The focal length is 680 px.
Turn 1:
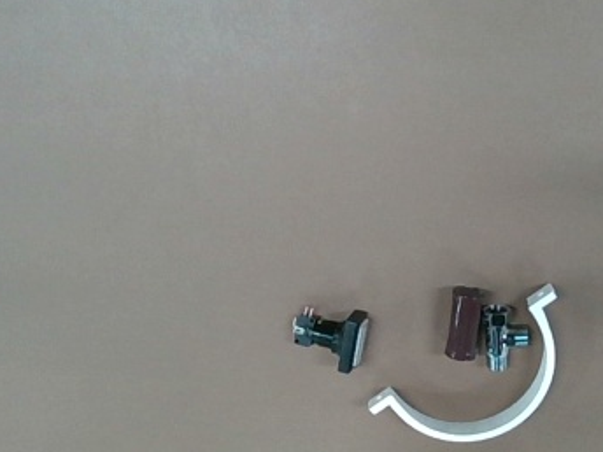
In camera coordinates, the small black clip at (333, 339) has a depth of 604 millimetres.
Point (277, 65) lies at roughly 585 millimetres from the camera.
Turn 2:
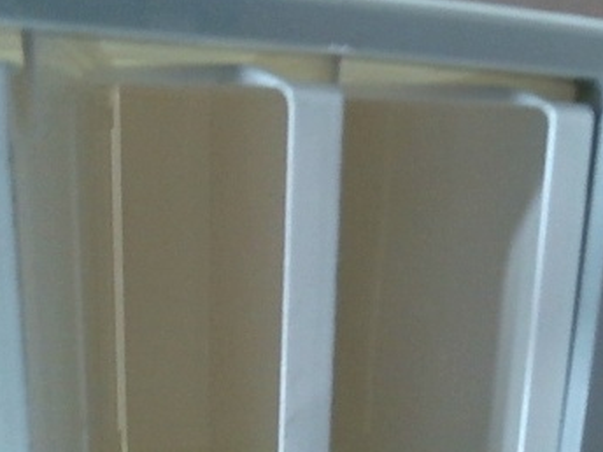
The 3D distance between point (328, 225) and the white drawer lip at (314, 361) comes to 31 millimetres.
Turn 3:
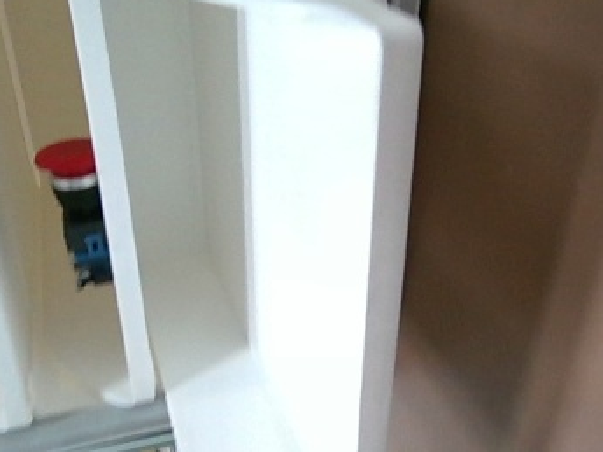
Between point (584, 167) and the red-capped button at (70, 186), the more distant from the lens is the red-capped button at (70, 186).
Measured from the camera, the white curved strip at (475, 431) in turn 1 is 606 millimetres away.
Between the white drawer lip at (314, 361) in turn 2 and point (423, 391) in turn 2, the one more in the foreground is the white drawer lip at (314, 361) in turn 2.
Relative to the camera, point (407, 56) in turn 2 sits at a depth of 146 millimetres.
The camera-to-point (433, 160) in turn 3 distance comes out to 351 millimetres.
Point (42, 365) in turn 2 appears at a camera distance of 150 millimetres.
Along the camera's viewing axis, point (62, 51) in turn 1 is 614 millimetres out.
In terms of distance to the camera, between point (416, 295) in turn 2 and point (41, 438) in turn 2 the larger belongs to point (416, 295) in turn 2.
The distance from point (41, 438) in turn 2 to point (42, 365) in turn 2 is 16 millimetres.
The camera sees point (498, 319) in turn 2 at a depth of 193 millimetres.
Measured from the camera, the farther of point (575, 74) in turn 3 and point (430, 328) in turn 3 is point (430, 328) in turn 3.
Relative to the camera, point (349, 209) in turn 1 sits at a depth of 599 millimetres.
